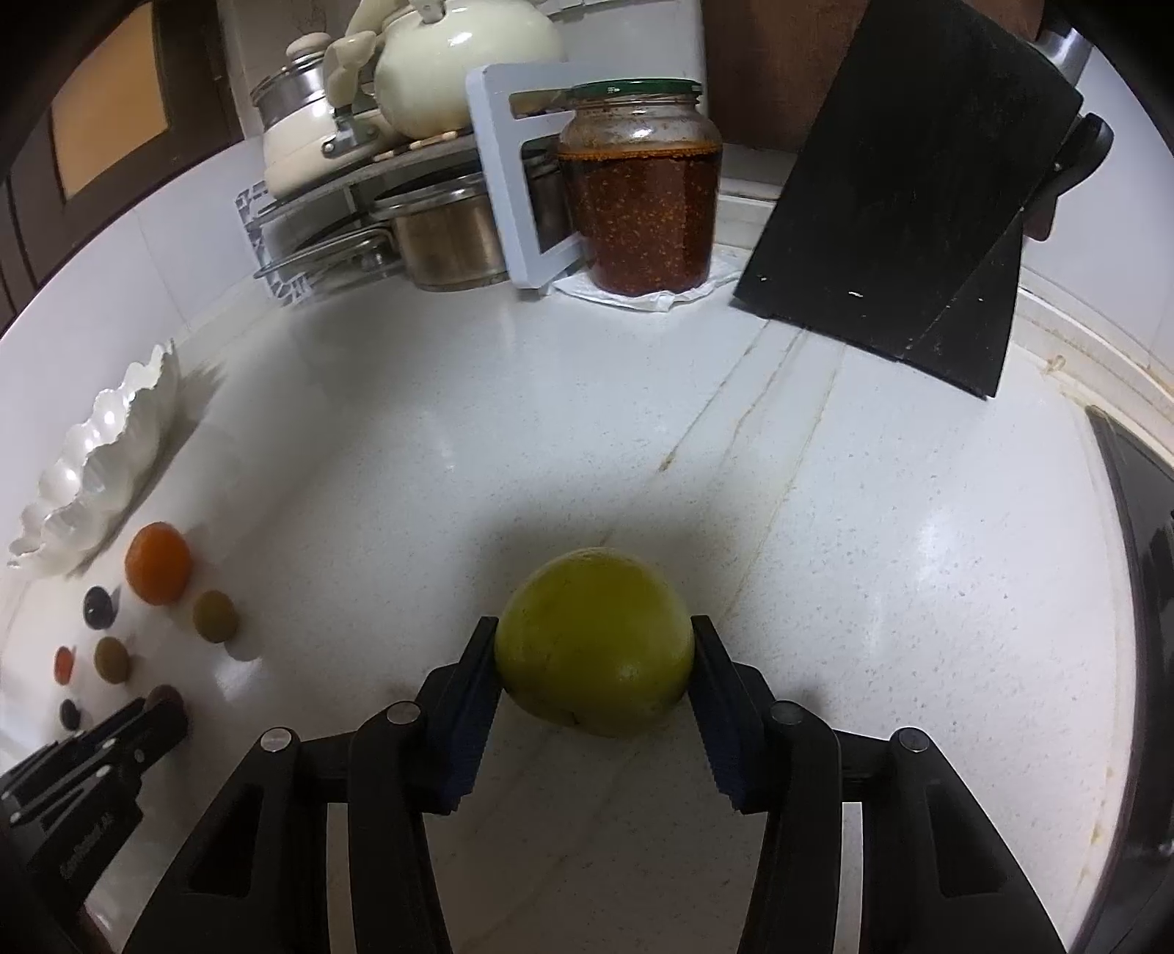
<question>With the large yellow-green fruit at pixel (x=593, y=647) as the fixed target, is the black knife block at pixel (x=890, y=243) moved down or up in the image?</question>
<answer>down</answer>
<question>The large yellow-green fruit at pixel (x=593, y=647) doesn't move. Which way, right or left, does the black knife block at pixel (x=890, y=243) need to travel in the image to reach it?</question>
<answer>left</answer>
<question>Does the large yellow-green fruit at pixel (x=593, y=647) measure more than 0.02 m in width? Return a boolean.</question>
<answer>True</answer>
